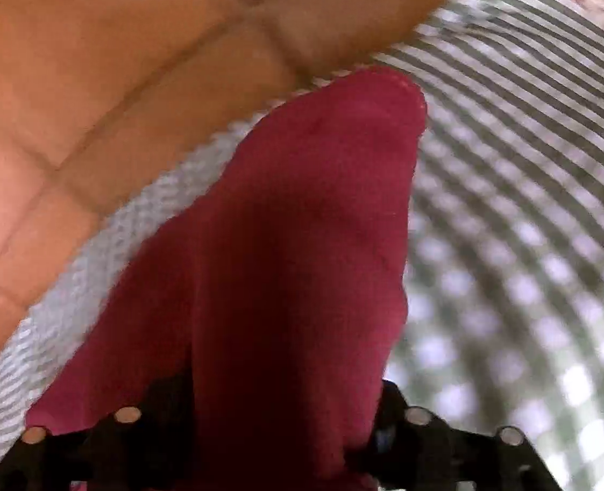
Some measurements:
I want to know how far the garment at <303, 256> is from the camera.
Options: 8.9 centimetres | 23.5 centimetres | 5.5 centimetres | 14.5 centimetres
8.9 centimetres
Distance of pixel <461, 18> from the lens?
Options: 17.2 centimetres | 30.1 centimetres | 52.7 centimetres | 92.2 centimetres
30.1 centimetres
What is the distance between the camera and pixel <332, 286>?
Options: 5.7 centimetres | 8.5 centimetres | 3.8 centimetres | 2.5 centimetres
8.5 centimetres
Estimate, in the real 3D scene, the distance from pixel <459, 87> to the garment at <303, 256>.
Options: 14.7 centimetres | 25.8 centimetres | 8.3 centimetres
25.8 centimetres
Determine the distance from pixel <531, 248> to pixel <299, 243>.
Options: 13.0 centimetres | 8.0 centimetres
13.0 centimetres
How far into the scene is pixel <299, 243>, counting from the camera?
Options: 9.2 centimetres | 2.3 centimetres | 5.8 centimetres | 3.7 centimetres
9.2 centimetres
